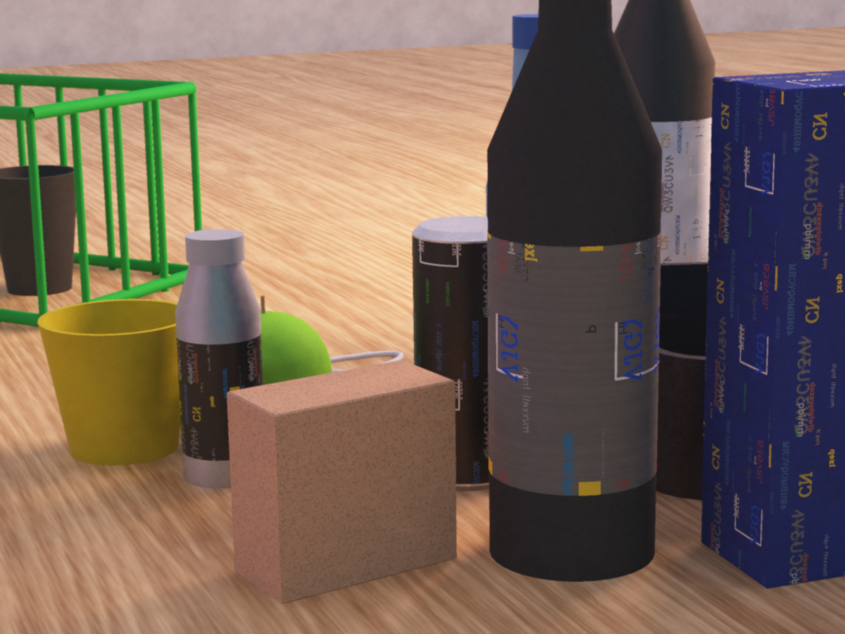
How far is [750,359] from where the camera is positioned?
2.386 feet

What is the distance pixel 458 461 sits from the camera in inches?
33.65

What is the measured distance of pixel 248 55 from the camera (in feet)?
11.28

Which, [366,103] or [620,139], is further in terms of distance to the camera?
[366,103]

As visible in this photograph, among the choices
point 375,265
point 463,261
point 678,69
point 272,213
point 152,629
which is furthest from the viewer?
point 272,213

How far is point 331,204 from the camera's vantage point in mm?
1701

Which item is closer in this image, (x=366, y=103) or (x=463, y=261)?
(x=463, y=261)

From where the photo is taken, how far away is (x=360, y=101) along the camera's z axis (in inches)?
102.65

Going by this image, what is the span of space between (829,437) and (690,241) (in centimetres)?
41.9

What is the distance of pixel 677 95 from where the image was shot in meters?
1.11

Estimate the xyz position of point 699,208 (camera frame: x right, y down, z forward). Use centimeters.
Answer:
(18.5, -7.2, 113.2)

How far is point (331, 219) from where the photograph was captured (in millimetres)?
1621

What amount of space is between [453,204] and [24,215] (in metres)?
0.52

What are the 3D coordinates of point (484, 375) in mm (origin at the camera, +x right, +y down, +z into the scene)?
(31, 29, 845)

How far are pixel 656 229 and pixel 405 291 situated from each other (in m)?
0.59

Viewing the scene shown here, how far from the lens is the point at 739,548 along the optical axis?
752 mm

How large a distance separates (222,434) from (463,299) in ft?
0.47
